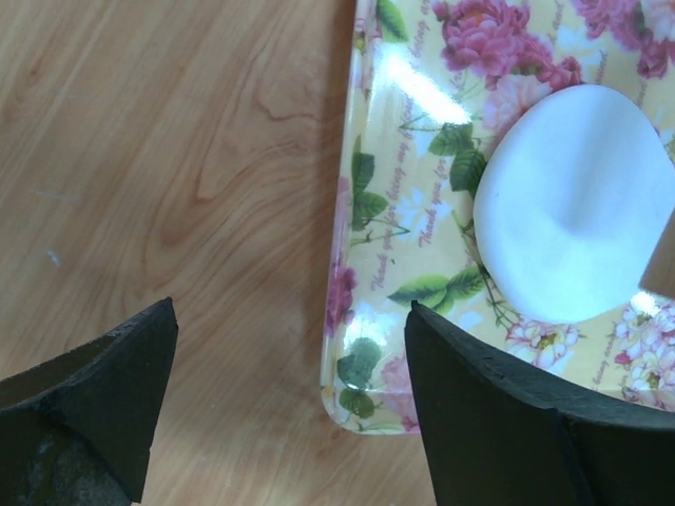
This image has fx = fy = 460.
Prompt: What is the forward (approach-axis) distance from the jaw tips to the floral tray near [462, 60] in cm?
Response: Approximately 8.2 cm

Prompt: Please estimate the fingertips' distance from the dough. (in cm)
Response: Approximately 12.6 cm

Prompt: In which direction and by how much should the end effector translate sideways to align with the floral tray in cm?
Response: Right 6.3 cm

